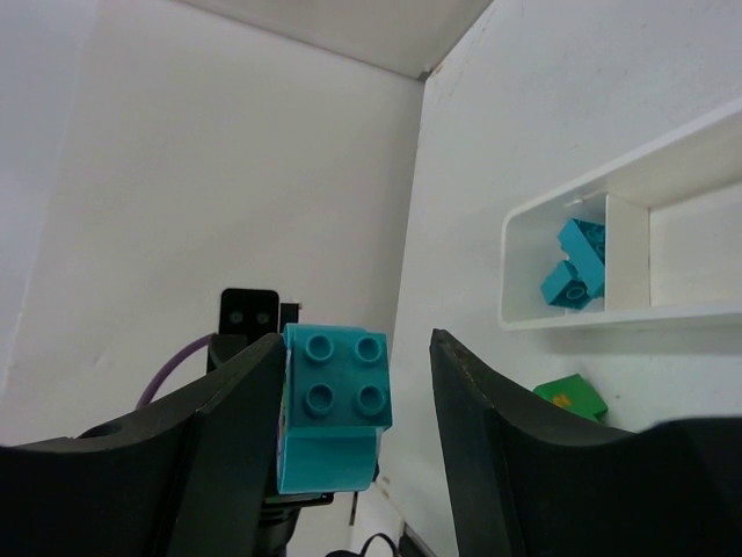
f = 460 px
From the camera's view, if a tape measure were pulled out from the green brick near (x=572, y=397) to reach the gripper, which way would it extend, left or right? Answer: left
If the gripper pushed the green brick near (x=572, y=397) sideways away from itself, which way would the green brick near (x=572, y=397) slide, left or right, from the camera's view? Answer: right
